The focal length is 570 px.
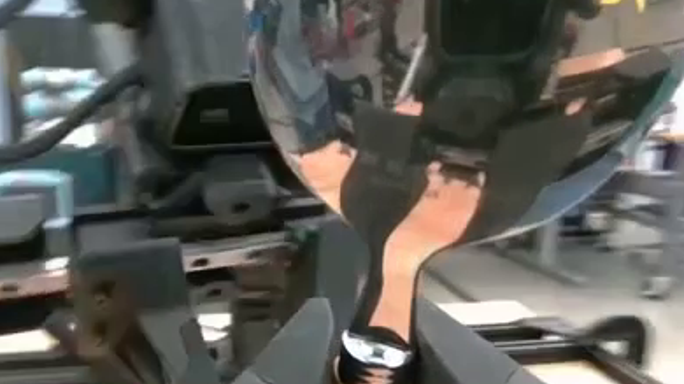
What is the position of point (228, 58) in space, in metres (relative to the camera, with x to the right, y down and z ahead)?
(-0.032, -0.038, 0.161)

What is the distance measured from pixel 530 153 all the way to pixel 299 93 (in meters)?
0.032

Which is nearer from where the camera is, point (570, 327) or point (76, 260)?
point (76, 260)

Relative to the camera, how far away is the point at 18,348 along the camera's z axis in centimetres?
52.9

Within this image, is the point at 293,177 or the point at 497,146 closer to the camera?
the point at 497,146

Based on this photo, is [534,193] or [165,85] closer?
[534,193]

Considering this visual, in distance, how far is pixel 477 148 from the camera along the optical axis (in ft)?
0.244

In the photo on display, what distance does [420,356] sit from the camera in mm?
83

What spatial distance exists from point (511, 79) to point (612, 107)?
13 mm

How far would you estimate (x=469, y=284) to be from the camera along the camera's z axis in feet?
10.576

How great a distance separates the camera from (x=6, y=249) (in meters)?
0.160

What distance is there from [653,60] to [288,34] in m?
0.045

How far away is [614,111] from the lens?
0.239 ft

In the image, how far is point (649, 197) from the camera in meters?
3.578

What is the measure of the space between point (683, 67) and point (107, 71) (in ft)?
0.613

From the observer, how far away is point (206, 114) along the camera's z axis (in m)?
0.166

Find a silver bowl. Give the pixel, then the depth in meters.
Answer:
[474, 65], 0.070 meters

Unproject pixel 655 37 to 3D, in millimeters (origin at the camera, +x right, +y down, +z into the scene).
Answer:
(36, -18, 69)
